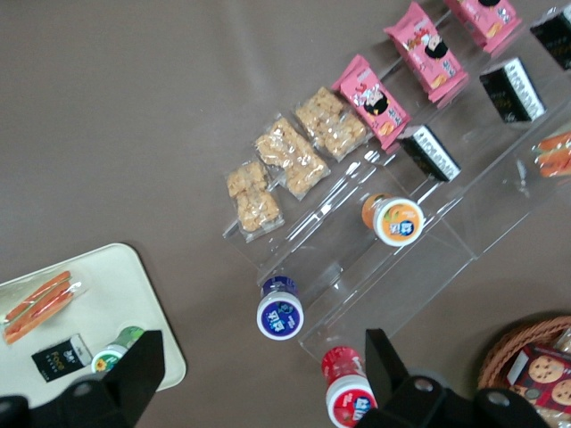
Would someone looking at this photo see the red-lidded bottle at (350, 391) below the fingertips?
Yes.

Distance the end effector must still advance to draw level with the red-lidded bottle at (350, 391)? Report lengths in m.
0.179 m or so.

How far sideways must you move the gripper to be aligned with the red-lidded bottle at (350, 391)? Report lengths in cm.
7.1 cm right.

